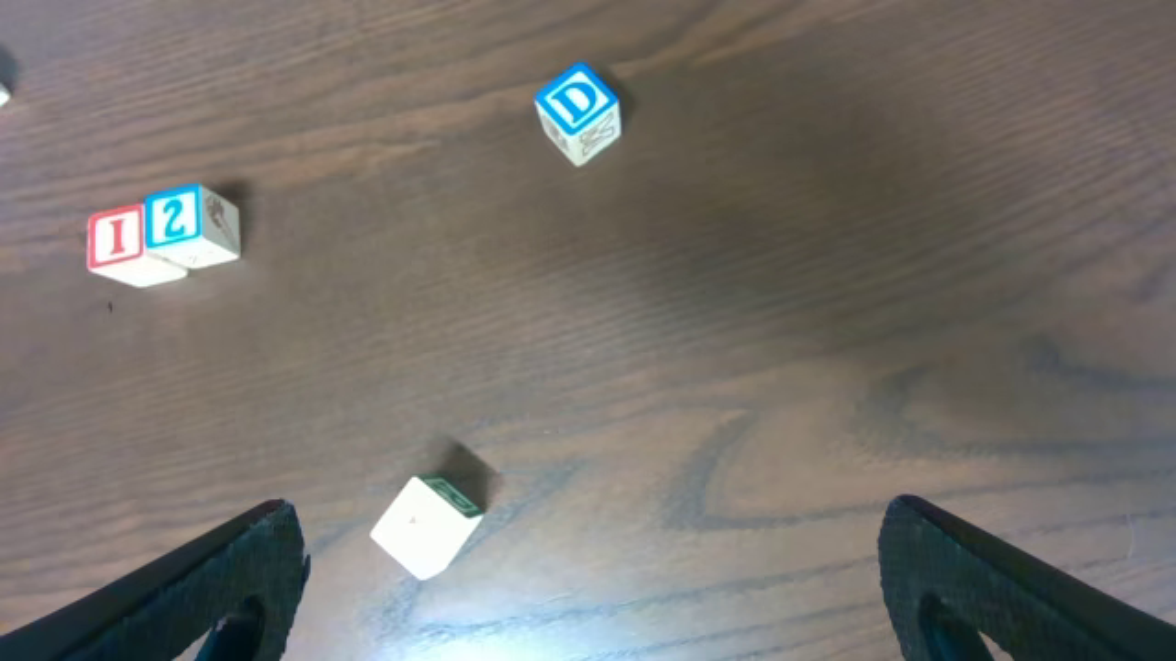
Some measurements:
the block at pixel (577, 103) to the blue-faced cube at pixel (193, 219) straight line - 19.3 cm
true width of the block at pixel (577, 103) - 3.5 cm
